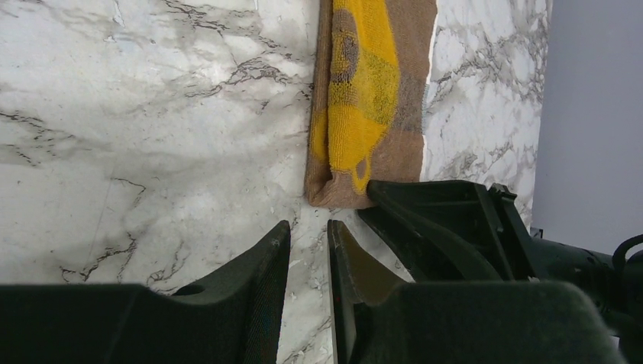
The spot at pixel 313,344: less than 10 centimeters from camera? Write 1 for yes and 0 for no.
0
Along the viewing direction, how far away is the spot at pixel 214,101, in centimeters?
Somewhere near 18.1 centimeters.
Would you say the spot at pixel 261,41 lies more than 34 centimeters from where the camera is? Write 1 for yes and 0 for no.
0
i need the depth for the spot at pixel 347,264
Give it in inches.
3.6 inches from the camera.
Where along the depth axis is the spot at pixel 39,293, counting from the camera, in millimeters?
33 millimeters or so.
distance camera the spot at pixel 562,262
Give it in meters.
It's about 0.212 meters away.
